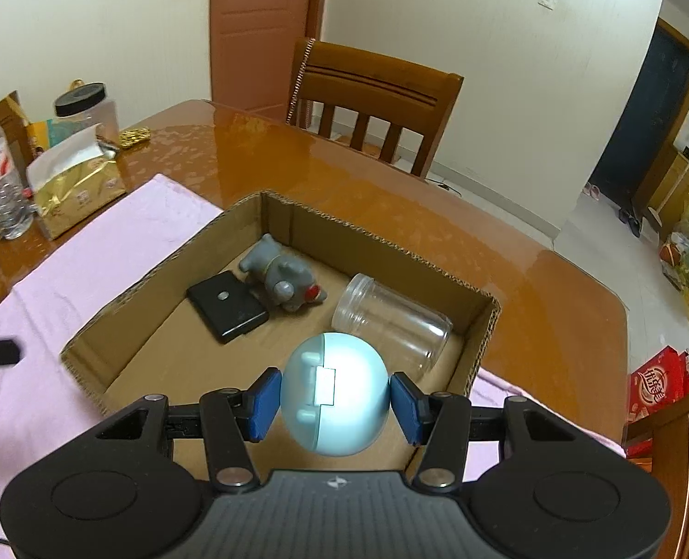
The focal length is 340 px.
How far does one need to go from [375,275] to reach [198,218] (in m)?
0.23

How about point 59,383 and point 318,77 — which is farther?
point 318,77

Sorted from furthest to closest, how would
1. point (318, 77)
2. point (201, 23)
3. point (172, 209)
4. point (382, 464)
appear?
point (201, 23)
point (318, 77)
point (172, 209)
point (382, 464)

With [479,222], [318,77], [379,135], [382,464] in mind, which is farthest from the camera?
[379,135]

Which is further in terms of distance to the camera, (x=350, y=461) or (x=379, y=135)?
(x=379, y=135)

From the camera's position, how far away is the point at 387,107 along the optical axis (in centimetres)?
67.7

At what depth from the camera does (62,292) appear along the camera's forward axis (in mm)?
293

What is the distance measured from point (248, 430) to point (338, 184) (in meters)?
0.42

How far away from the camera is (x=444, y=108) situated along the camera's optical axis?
0.63m

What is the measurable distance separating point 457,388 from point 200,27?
158.6 centimetres

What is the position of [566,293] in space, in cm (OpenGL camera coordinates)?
(30.6, -1.5, -40.1)

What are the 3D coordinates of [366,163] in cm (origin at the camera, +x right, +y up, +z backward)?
(3.5, 18.4, -52.3)

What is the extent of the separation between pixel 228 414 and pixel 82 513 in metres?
0.05

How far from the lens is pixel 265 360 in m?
0.27

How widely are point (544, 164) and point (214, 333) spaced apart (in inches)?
74.96

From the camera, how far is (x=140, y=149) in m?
0.49

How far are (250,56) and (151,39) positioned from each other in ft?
2.13

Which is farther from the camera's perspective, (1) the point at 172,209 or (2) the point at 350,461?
(1) the point at 172,209

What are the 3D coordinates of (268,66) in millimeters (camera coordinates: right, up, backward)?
(-418, 1207, -1635)

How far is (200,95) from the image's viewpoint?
130.7 cm

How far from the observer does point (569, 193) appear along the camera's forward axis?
1.58 metres

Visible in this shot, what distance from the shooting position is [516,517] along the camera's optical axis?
0.04 metres

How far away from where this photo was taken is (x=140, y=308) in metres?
0.24
